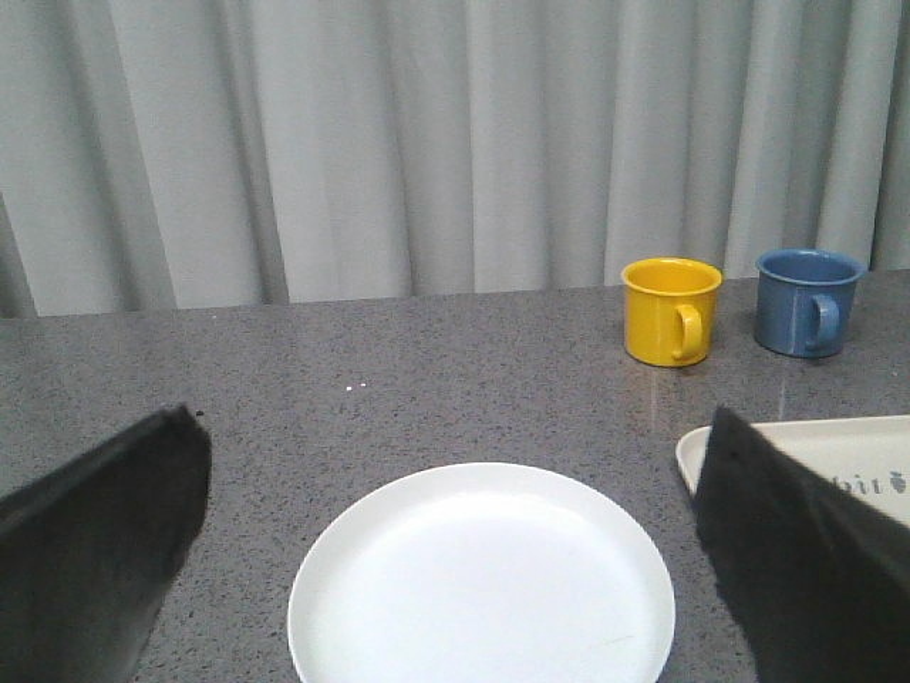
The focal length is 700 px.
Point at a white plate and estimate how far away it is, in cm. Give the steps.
Position in the image: (475, 572)
Opposite edges: (299, 573), (667, 573)
Apparent size = 667 − 299 = 368 px
Actual size ≈ 18.9 cm
Distance = focal length × actual size ÷ apparent size = 700 × 18.9 ÷ 368 = 36.0 cm
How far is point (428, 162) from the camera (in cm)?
72.0
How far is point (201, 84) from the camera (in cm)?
67.8
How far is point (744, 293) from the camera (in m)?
0.708
